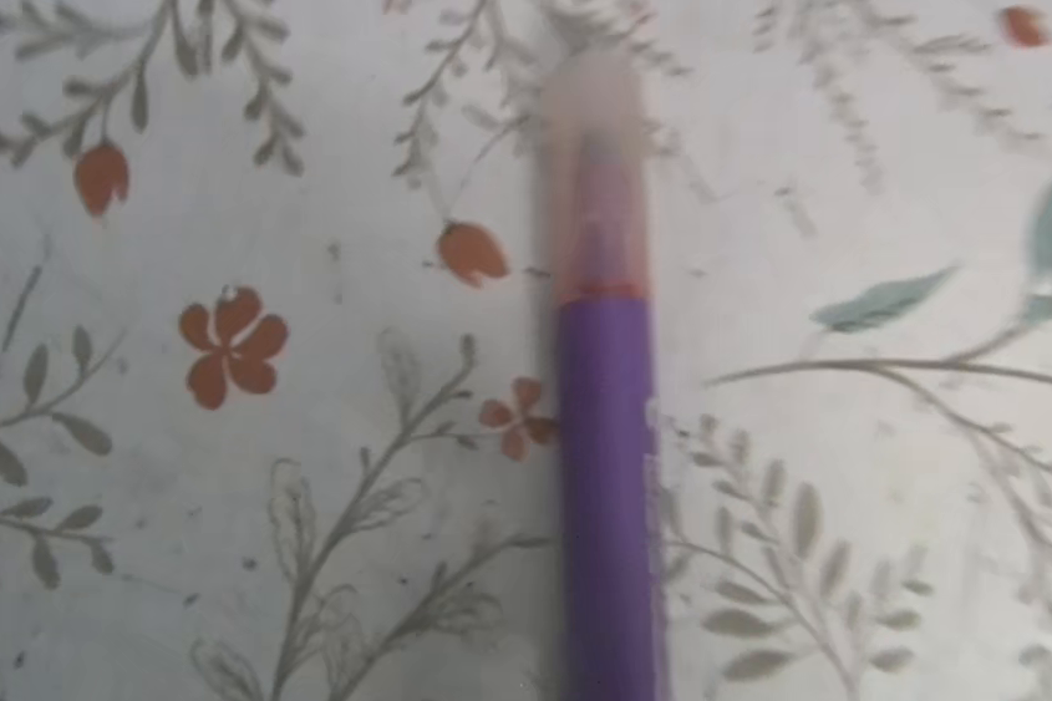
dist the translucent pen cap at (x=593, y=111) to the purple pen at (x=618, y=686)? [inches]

3.3

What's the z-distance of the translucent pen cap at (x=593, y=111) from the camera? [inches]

5.5

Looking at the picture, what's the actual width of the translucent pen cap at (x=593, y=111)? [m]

0.016

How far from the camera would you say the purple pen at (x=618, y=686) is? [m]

0.119

